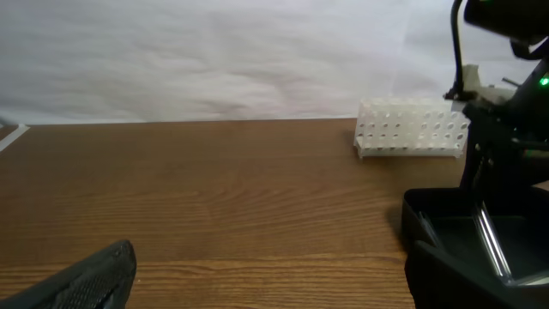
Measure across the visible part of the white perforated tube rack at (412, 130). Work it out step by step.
Actual size ≈ 9.9 cm
Edges: (410, 98), (411, 156)
Size in pixels = √((411 − 410)² + (156 − 98)²) = 58 px
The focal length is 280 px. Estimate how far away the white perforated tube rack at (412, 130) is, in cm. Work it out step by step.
Depth = focal length × actual size ÷ size in pixels = 280 × 9.9 ÷ 58 = 47.8 cm
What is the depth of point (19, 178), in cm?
45.0
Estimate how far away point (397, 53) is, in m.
0.571
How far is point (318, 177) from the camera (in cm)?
44.0
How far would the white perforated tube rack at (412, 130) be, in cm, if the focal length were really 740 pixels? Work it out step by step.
Depth = focal length × actual size ÷ size in pixels = 740 × 9.9 ÷ 58 = 126.3 cm
